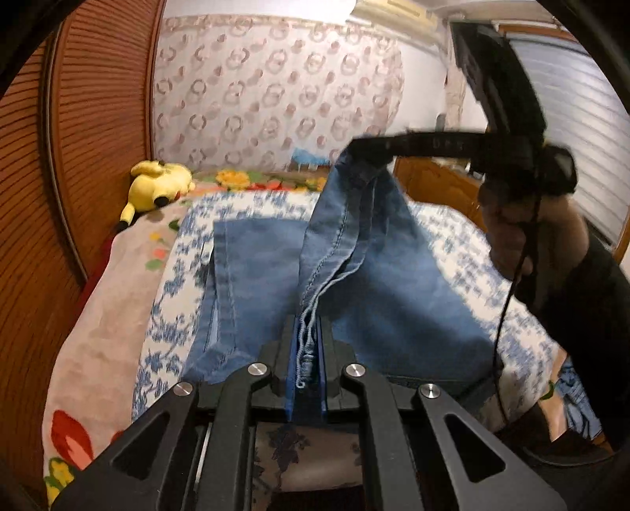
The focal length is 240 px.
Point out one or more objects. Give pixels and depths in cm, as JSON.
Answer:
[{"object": "yellow plush toy", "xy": [160, 189], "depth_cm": 74.0}, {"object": "patterned curtain", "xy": [276, 90], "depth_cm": 159.8}, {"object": "wooden dresser", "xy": [437, 185], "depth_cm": 166.7}]

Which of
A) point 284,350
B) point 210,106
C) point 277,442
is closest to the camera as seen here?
point 284,350

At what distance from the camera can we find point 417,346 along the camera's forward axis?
7.02 inches

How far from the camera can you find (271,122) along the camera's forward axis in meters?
1.753

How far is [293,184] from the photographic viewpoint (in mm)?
1283

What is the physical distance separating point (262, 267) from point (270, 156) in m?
1.940

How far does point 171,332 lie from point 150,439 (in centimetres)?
17.5

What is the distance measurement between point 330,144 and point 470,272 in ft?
6.328

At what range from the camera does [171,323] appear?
8.01 inches

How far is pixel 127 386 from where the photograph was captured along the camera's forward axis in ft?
1.068

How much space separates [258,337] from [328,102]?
211.2cm

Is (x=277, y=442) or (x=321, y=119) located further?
(x=321, y=119)

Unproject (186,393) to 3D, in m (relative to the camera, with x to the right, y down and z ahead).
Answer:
(-0.037, 0.039, 0.060)

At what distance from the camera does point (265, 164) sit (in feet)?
6.414

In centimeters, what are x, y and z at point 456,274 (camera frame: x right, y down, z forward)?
(23.6, 1.8, 33.9)

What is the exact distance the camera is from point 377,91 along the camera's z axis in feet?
5.589

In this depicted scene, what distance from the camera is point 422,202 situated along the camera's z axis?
1.879m

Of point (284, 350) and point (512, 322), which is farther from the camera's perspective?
point (512, 322)
